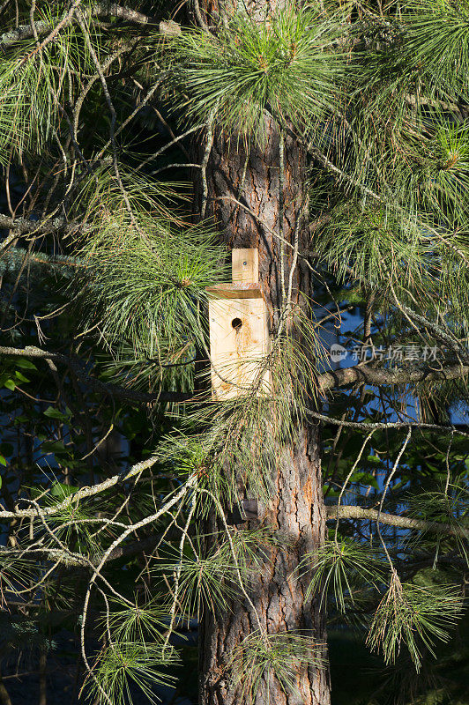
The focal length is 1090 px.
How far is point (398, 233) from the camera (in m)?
2.950
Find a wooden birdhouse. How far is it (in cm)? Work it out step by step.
Location: (239, 330)
Edge pixels: (235, 397), (242, 250)
Apparent size = sqrt((242 - 235)^2 + (397 - 250)^2) = 147 px
Actual size: about 37.0 cm
Distance = focal length * actual size / apparent size = 1090 * 37.0 / 147 = 274.4 cm
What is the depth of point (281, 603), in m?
2.944
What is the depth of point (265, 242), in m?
3.028
